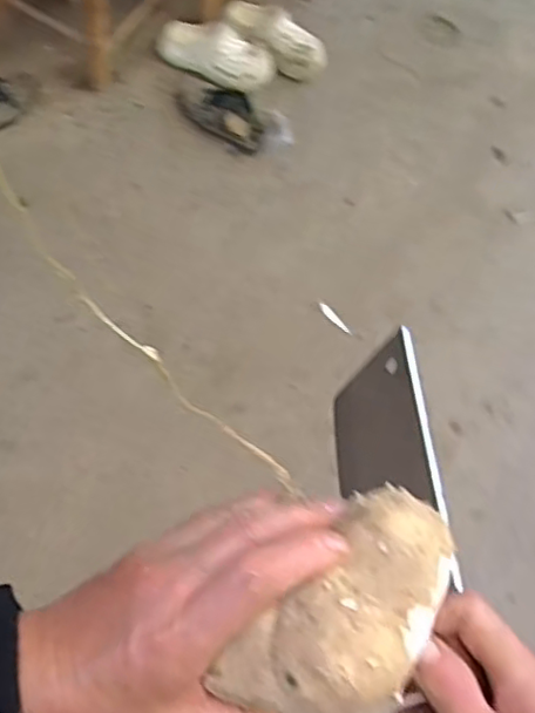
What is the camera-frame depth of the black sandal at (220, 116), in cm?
152.7
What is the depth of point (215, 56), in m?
1.506
